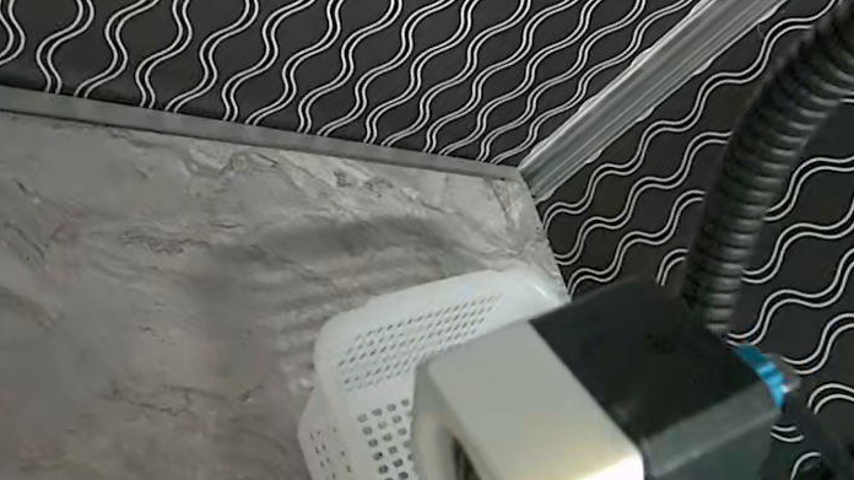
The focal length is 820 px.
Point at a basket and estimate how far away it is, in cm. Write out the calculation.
Location: (446, 317)
Opposite edges: (310, 475), (479, 271)
Span in pixels = sqrt((479 - 310)^2 + (475 - 271)^2) = 265 px
Real span: about 18.8 cm
Depth = focal length * real span / span in pixels = 820 * 18.8 / 265 = 58.2 cm
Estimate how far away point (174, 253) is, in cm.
63.3
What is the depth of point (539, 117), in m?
0.900
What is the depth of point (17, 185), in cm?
59.0
